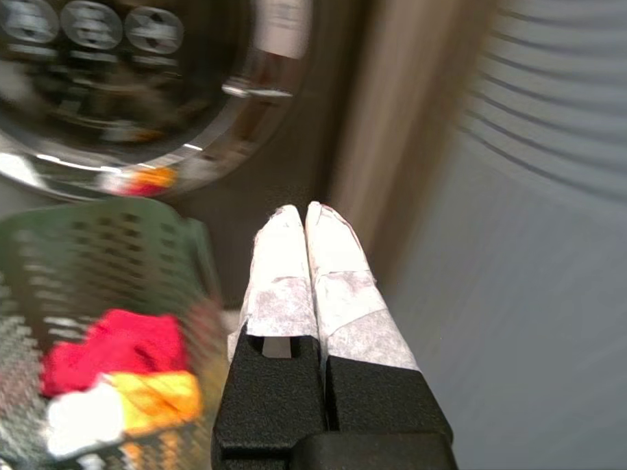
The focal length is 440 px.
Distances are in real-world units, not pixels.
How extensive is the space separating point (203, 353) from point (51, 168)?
348mm

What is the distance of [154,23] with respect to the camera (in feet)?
1.732

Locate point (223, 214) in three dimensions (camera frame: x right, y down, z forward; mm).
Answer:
(-157, -35, 743)

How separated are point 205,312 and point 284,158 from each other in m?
0.281

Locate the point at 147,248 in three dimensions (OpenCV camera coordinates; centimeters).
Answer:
(-27.8, 2.2, 71.0)

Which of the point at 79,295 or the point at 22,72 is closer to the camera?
the point at 22,72

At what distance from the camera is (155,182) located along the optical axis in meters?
0.657

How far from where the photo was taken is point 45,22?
49.6 cm

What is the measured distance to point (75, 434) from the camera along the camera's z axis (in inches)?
21.55

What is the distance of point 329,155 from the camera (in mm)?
755

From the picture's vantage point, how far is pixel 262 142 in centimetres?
66.7

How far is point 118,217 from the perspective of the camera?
0.666m

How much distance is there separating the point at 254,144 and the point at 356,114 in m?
0.173

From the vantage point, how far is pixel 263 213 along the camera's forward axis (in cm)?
76.2

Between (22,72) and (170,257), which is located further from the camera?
(170,257)

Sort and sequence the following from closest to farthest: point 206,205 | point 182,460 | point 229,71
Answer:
point 182,460 → point 229,71 → point 206,205

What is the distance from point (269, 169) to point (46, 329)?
46.1cm

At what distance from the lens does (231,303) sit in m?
0.900

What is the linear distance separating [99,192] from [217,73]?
25.8cm

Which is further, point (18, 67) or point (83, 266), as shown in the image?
point (83, 266)

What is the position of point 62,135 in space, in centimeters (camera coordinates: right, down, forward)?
(-35.8, -14.2, 59.1)

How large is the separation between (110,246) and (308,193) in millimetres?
344

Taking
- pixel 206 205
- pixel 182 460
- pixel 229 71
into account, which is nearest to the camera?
pixel 182 460
